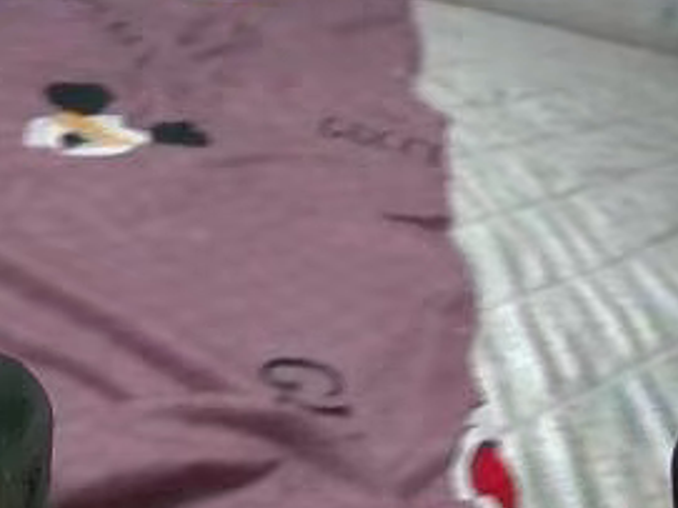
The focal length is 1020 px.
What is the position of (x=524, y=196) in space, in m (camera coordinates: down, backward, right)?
(-0.048, -0.889, 0.159)

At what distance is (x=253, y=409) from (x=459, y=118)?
69.7 centimetres

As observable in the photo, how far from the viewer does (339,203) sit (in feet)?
2.42

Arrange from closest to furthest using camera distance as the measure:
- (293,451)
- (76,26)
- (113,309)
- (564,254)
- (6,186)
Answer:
1. (293,451)
2. (113,309)
3. (6,186)
4. (564,254)
5. (76,26)

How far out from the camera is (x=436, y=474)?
1.545ft

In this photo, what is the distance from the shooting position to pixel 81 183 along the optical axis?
676mm

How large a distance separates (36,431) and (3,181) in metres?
0.59

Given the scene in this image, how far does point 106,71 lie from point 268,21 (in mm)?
243

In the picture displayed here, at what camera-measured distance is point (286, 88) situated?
914 mm

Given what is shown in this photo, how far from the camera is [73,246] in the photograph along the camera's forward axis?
59.7cm

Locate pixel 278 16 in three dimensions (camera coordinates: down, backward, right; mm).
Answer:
(-248, -1099, -64)

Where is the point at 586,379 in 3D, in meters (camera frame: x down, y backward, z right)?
(0.079, -0.634, 0.155)

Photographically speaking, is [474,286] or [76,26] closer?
[474,286]

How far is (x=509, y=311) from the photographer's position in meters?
0.69

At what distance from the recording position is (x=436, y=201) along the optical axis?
2.614 feet

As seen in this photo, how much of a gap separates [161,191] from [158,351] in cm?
21.6

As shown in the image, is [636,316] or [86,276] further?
[636,316]

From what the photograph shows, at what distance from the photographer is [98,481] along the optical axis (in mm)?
351

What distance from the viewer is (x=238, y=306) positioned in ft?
1.91

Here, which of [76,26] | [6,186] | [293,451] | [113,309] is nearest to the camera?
[293,451]

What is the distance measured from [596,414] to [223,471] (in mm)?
297

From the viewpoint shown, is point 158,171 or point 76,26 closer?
point 158,171

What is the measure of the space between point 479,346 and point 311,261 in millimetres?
119
